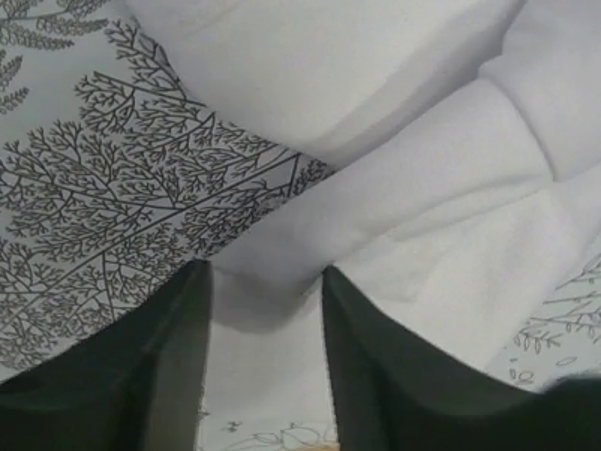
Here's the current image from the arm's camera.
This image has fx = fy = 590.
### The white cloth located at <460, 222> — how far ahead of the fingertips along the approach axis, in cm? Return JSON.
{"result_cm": 1.7}

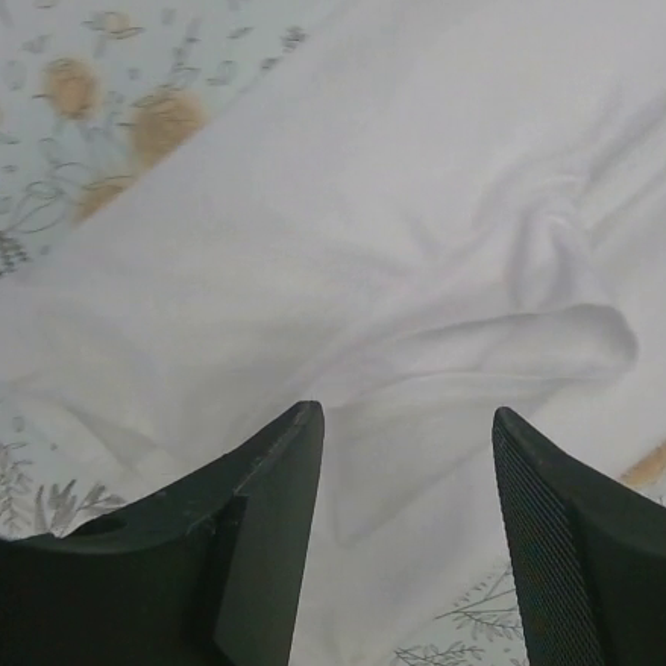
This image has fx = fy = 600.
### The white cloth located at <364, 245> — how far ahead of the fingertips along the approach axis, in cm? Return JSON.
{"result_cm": 10.5}

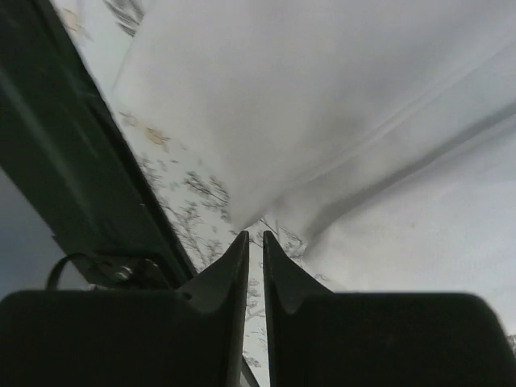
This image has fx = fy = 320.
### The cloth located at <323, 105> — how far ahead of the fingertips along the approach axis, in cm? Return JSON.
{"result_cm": 3.2}

